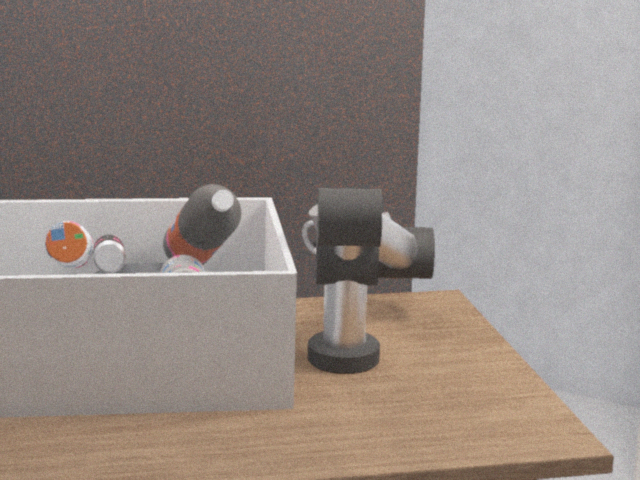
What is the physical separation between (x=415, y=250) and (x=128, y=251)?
497 mm

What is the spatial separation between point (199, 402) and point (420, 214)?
2.57 metres

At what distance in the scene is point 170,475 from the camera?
6.709ft

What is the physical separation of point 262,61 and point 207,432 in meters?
0.99

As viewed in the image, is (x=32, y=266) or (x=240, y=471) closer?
(x=240, y=471)

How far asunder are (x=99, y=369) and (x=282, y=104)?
92.6 centimetres

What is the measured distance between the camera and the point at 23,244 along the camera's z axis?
2536 millimetres

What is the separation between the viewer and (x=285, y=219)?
3.04 metres

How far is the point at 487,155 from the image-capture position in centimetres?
457.3

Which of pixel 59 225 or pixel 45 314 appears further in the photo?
pixel 59 225

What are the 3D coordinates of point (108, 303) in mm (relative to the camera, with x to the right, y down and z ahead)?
(-311, 93, 2176)

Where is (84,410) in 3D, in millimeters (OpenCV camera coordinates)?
(-354, 256, 2223)

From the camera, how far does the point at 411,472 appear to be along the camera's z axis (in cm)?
207.5

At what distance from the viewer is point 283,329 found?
222.4 centimetres

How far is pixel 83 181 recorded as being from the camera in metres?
2.92

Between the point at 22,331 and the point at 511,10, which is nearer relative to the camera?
the point at 22,331

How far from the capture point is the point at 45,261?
2550 millimetres
